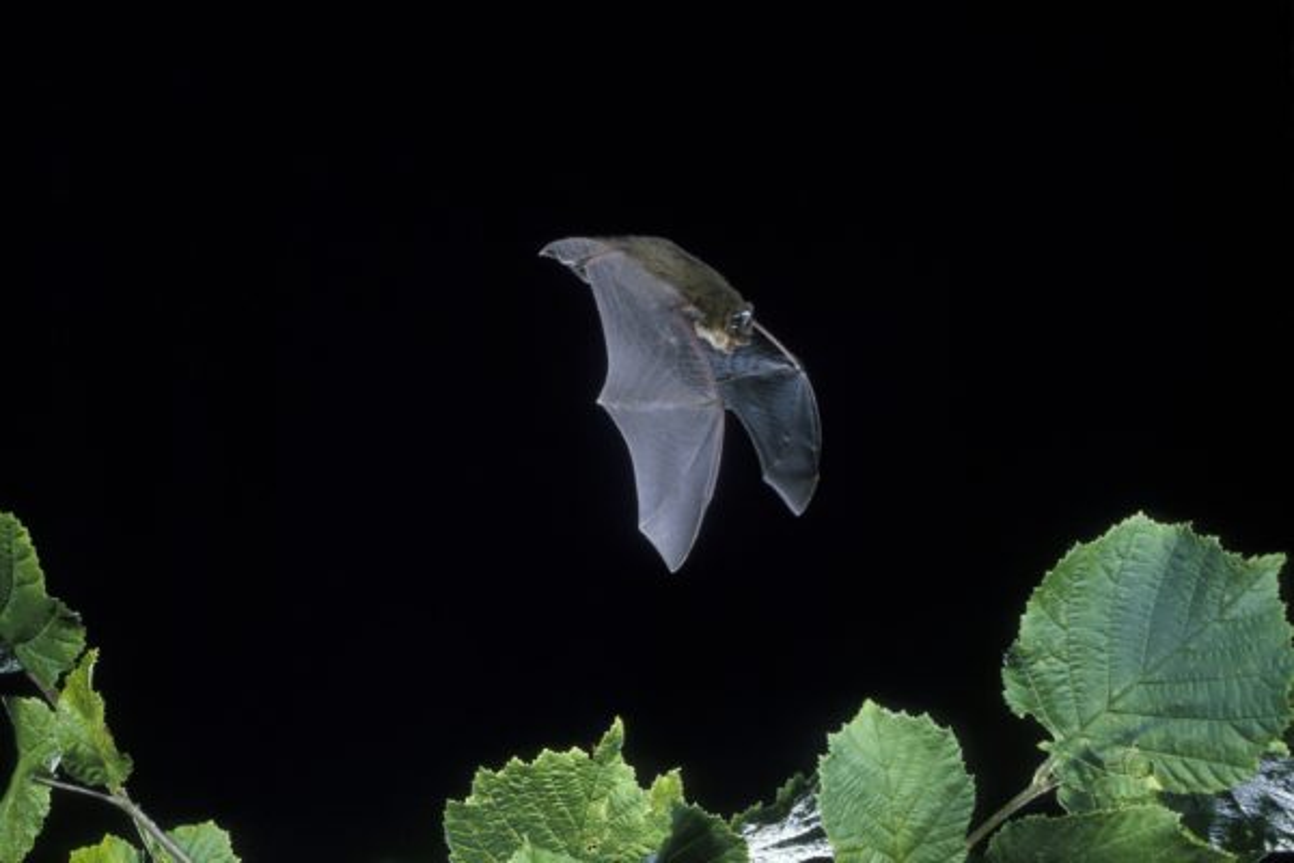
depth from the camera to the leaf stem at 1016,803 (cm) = 57
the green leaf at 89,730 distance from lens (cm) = 61
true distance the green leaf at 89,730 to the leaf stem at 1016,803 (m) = 0.26
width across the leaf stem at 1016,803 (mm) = 3
